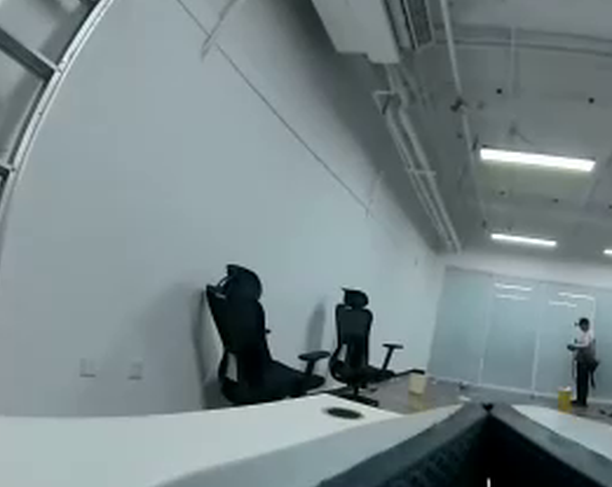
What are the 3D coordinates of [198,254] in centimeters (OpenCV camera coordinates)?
(-64.4, 6.2, 230.1)

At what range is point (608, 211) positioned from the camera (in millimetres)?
4510

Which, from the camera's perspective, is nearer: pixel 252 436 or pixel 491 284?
pixel 252 436

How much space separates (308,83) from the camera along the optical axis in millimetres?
2851

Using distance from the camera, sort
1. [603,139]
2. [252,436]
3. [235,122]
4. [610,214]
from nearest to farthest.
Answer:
[252,436] < [235,122] < [603,139] < [610,214]

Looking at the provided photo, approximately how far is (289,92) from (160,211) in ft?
4.307

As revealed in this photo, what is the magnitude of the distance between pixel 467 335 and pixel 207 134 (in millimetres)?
5046

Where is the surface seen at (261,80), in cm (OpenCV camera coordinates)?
(-35.3, -107.4, 243.0)

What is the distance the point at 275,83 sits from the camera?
2.555 meters

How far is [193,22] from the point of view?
6.169 ft

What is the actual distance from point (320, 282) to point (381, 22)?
7.643 feet

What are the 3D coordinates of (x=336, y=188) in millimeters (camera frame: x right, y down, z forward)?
(277, -530, 3514)

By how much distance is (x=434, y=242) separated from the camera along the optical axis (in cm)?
616.9

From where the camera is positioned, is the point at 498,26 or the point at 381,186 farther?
the point at 381,186

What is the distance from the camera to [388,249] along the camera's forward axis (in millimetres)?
4897

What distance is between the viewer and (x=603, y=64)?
2236 millimetres

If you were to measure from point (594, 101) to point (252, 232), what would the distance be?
3.609 meters

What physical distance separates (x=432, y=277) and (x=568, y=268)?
242.2 centimetres

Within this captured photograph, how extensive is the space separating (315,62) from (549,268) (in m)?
4.868

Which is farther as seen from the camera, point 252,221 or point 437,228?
point 437,228

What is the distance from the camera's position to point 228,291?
216.2 cm

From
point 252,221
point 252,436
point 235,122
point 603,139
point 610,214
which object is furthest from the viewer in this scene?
point 610,214

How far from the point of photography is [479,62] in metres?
3.047
